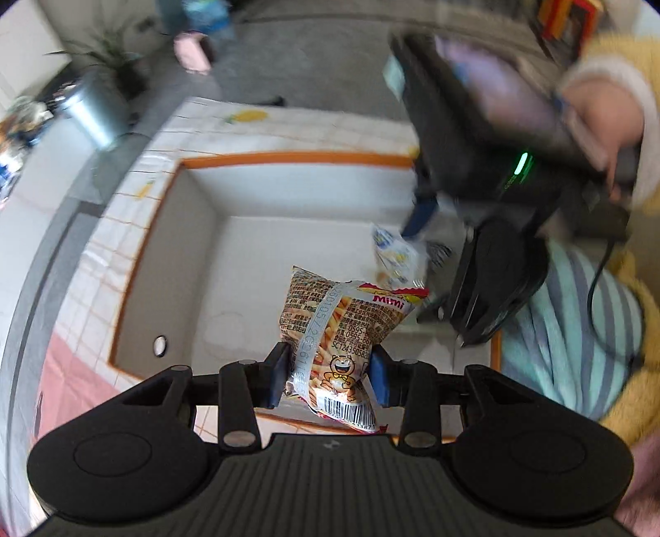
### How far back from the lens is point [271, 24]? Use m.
It's about 1.517 metres away.

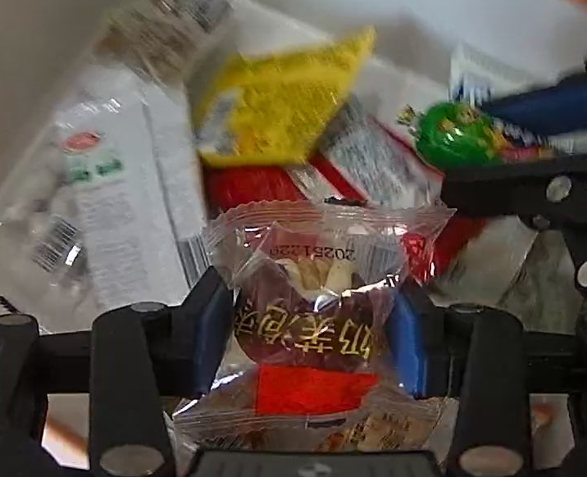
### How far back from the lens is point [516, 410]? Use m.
It's about 0.074 metres away.

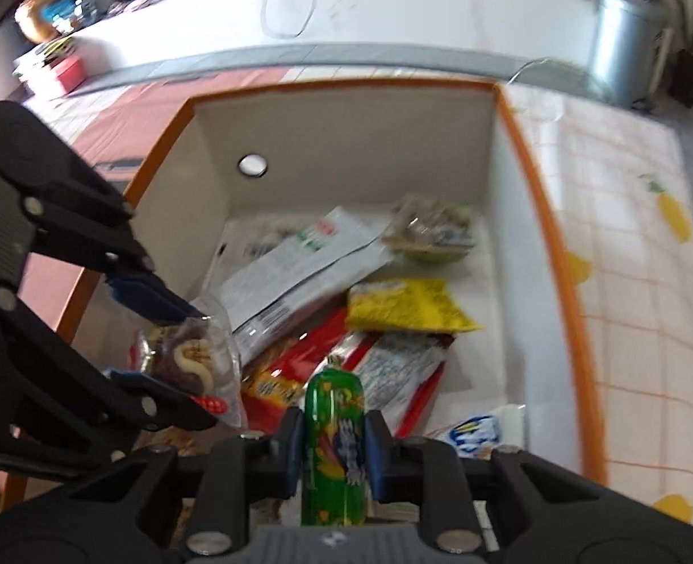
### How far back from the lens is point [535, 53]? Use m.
It's about 1.383 metres away.

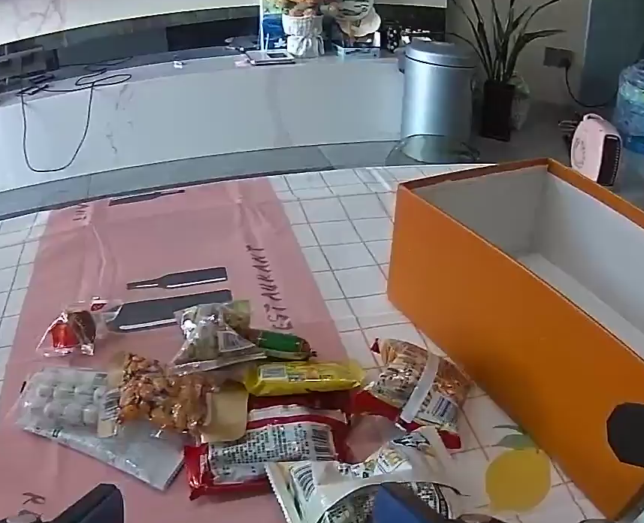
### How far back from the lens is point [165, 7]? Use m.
It's about 1.846 metres away.

